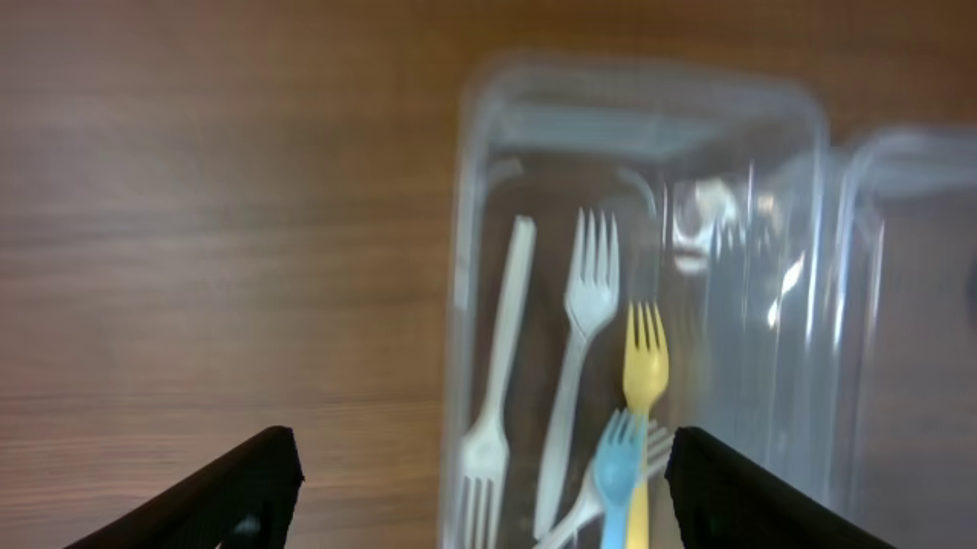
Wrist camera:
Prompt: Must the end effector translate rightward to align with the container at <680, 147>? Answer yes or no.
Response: yes

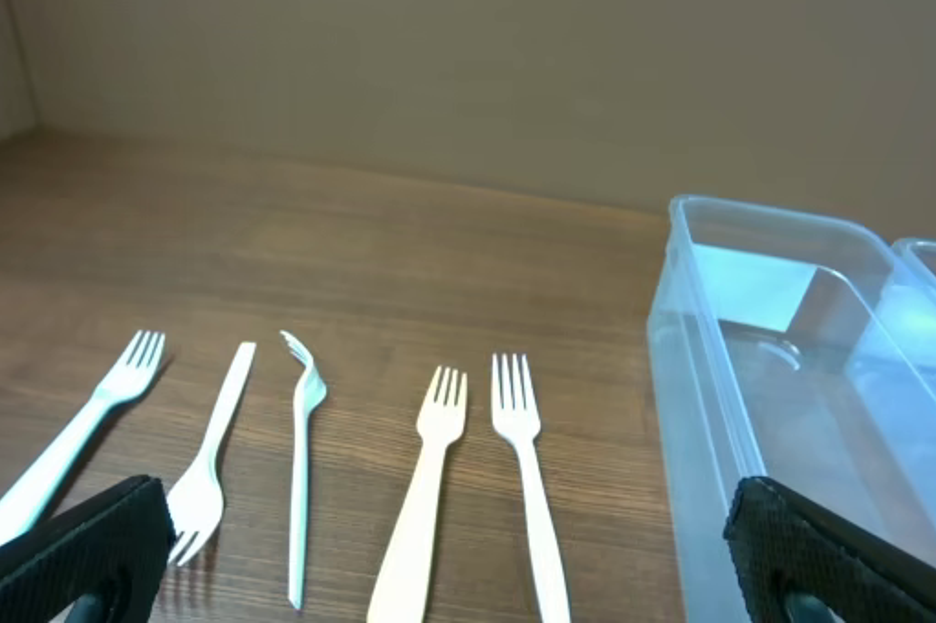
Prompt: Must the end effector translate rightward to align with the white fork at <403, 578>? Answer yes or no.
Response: no

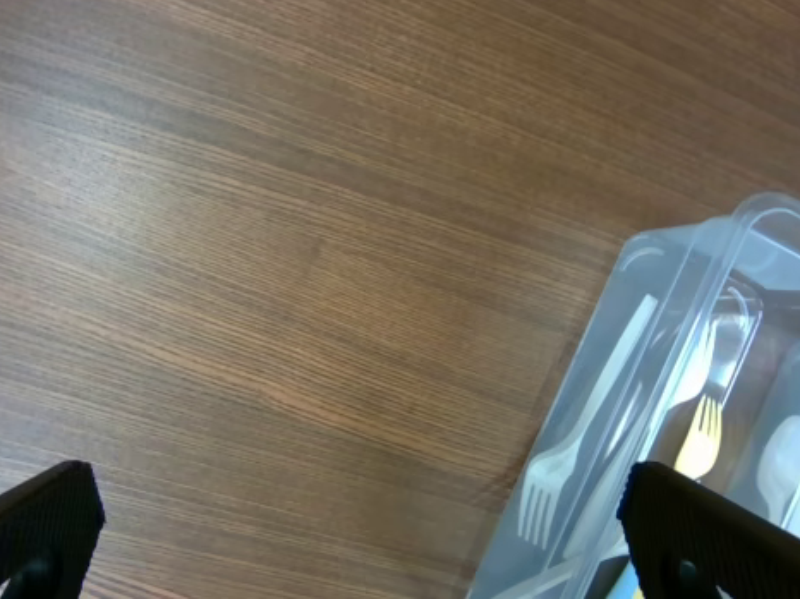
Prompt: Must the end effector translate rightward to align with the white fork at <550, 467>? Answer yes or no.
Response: yes

